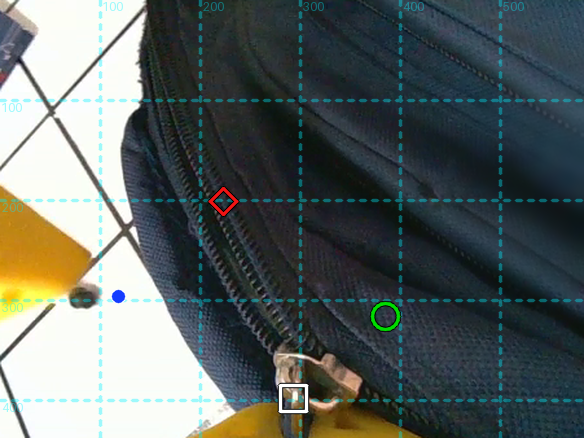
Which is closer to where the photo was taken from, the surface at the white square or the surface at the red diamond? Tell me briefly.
That would be the surface at the white square.
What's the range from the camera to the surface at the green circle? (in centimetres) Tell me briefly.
Roughly 8.7 cm.
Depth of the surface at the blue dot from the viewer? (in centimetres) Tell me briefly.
23.8 cm.
